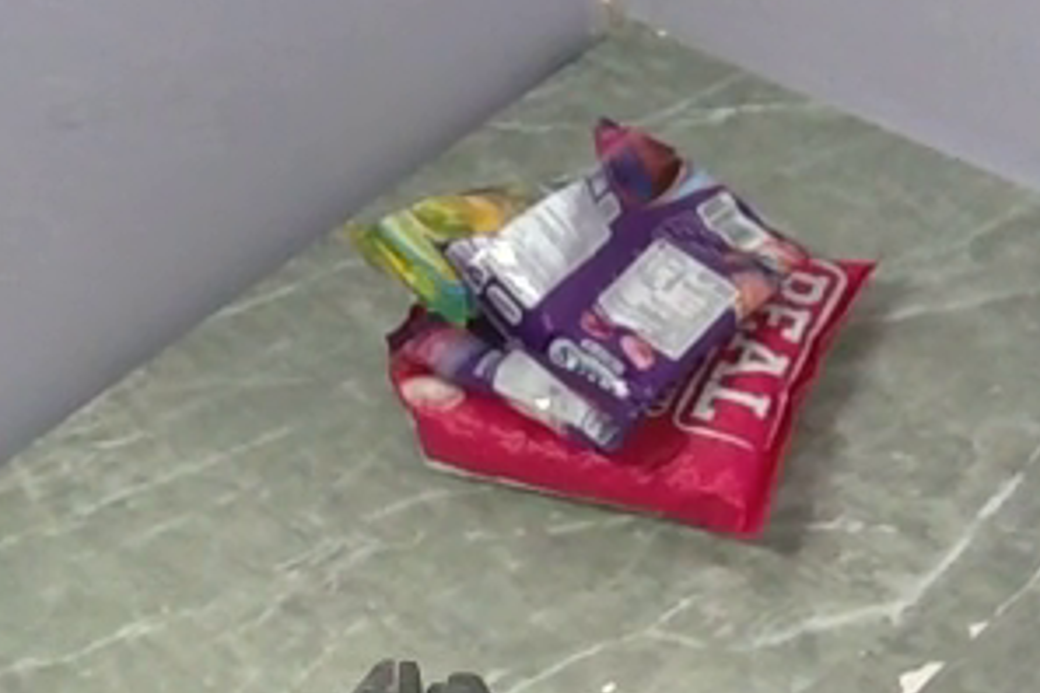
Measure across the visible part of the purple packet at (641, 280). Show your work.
Actual size ≈ 10.7 cm
Edges: (559, 189), (709, 356)
Apparent size = sqrt((709 - 559)^2 + (356 - 189)^2) = 224 px
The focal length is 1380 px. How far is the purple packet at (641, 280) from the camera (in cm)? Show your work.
Depth = focal length * actual size / apparent size = 1380 * 10.7 / 224 = 65.9 cm
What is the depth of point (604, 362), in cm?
64.4
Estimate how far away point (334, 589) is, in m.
0.714
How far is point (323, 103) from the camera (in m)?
0.895
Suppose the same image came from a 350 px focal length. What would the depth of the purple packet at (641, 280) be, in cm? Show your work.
Depth = focal length * actual size / apparent size = 350 * 10.7 / 224 = 16.7 cm
